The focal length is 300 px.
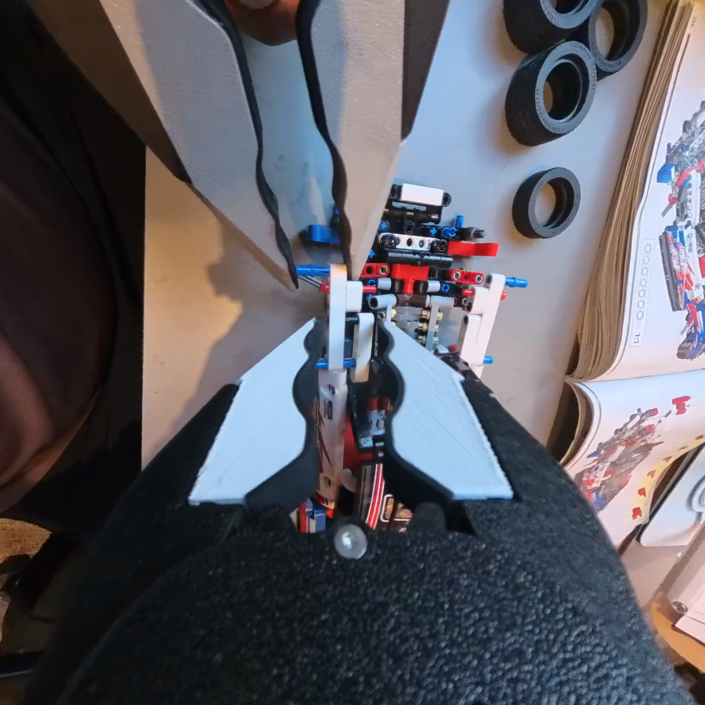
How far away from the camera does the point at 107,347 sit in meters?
0.240

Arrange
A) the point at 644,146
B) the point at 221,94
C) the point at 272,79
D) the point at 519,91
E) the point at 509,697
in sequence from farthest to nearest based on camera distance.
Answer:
the point at 644,146, the point at 519,91, the point at 272,79, the point at 221,94, the point at 509,697

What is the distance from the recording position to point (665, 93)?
0.190 m

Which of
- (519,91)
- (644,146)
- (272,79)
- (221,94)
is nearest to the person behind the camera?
(221,94)

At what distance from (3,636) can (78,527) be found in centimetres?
54.1

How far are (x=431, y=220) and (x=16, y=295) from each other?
237 mm

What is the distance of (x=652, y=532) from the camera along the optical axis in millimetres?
418

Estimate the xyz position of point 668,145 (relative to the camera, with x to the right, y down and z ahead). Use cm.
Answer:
(21.5, -14.1, 20.2)

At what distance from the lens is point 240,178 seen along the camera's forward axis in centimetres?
9.6

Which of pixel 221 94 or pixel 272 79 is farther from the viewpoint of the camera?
pixel 272 79

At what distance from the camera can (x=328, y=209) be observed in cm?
17.6

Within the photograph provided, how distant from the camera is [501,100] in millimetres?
179

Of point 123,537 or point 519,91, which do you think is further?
point 519,91

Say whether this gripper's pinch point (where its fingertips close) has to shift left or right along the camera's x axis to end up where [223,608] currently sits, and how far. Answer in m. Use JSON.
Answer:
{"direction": "left", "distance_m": 0.019}

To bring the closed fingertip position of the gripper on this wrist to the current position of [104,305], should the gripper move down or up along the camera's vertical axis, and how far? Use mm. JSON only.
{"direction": "up", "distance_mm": 22}

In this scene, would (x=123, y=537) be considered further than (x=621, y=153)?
No

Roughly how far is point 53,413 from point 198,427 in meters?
0.209

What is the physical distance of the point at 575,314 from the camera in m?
0.253

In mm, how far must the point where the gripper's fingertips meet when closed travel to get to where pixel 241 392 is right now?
76

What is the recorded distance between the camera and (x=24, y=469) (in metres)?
0.249

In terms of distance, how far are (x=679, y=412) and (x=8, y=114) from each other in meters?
0.560

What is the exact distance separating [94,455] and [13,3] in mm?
332

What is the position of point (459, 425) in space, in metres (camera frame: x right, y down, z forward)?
(0.029, 0.020, 0.080)

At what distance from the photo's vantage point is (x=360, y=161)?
0.099m

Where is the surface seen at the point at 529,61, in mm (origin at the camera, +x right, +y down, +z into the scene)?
(104, -172, 175)

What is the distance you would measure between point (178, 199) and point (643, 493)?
57.6 centimetres

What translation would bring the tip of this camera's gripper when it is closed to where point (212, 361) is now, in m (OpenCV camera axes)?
(-0.088, 0.019, 0.035)
